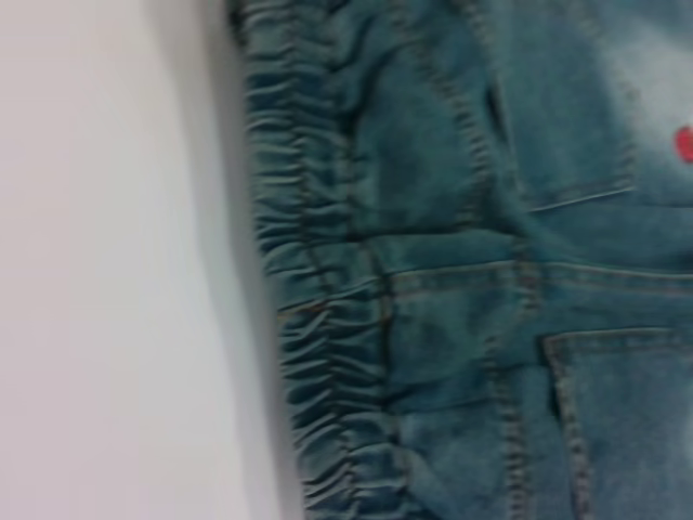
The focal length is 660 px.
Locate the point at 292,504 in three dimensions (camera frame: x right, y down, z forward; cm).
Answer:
(-1.6, 8.1, 22.4)

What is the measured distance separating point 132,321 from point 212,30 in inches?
4.49

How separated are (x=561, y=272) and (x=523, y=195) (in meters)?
0.04

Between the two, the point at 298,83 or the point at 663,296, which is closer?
the point at 298,83

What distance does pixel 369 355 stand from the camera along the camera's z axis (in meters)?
0.24

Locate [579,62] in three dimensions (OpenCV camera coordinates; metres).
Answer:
(0.135, -0.113, 0.375)

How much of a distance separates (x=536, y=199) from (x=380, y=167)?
109 millimetres

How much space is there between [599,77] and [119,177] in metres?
0.29

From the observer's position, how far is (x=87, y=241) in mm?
207

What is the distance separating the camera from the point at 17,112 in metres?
0.20

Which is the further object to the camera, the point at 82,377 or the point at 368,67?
the point at 368,67

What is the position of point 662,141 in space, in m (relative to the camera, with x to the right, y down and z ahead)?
(0.195, -0.074, 0.404)

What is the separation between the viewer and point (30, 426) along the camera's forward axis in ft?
0.61

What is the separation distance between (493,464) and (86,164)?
0.19 m

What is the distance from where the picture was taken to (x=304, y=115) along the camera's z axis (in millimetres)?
248

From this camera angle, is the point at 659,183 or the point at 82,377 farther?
the point at 659,183

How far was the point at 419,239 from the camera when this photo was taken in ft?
0.85

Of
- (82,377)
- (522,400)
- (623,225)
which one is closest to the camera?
(82,377)

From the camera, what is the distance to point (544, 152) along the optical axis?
34.1cm

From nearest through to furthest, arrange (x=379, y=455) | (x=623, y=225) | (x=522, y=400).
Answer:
(x=379, y=455) → (x=522, y=400) → (x=623, y=225)

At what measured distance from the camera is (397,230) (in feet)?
0.86

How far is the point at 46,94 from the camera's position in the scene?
0.21 meters

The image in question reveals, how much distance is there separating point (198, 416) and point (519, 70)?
0.24m
